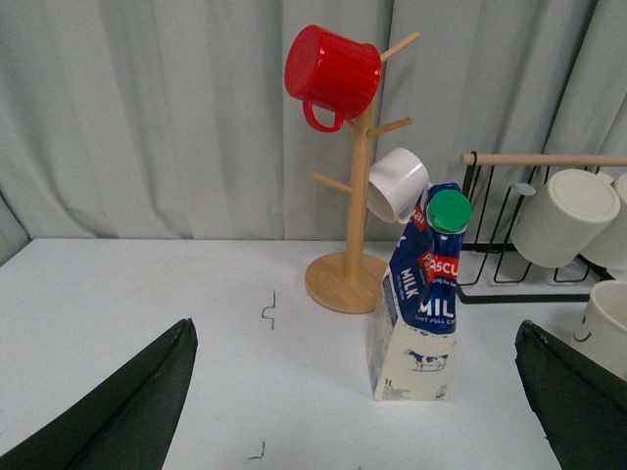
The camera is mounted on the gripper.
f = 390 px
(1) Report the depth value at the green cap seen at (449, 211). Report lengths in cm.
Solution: 28.1 cm.
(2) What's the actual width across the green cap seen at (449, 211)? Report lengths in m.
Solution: 0.030 m.
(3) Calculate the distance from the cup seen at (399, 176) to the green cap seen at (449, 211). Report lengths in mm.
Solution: 186 mm.
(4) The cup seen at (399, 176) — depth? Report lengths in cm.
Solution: 46.0 cm.
